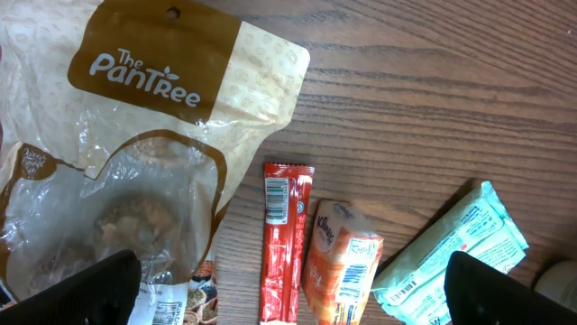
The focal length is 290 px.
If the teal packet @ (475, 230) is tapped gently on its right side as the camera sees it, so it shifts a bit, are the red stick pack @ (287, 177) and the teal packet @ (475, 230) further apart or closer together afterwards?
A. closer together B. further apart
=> A
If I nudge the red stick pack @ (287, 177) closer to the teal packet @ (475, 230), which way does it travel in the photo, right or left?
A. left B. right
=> B
